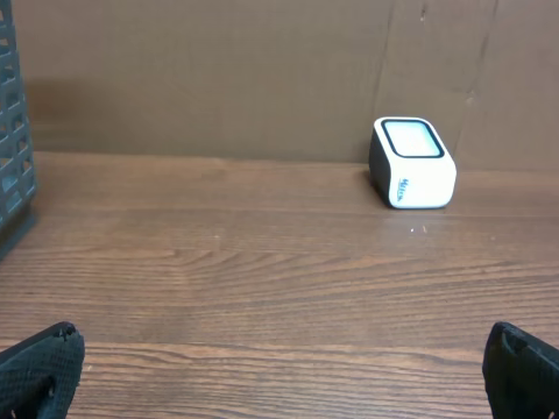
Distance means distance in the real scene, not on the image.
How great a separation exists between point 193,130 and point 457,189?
1.386 feet

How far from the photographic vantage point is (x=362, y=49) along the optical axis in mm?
555

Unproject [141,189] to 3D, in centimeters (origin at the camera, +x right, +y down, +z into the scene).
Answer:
(-19.0, -2.8, 51.8)

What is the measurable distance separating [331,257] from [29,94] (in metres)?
0.543

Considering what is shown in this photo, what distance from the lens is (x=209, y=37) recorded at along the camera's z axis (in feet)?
1.807

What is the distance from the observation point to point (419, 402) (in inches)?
10.45

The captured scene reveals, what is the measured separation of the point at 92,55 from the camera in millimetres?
565

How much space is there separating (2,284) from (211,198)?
24.5cm

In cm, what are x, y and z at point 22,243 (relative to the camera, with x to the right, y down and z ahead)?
(-27.3, 3.7, 39.7)

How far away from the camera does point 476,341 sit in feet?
0.294

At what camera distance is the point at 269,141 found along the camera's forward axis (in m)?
0.627

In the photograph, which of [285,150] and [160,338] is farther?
[285,150]

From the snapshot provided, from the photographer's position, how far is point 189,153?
638 millimetres

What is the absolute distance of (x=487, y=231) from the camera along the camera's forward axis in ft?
1.541

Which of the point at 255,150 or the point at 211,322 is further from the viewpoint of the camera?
the point at 255,150

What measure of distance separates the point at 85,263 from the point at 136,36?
0.355m

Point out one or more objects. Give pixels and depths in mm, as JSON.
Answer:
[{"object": "scanner", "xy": [414, 163], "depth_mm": 487}]

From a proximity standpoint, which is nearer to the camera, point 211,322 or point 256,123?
point 211,322
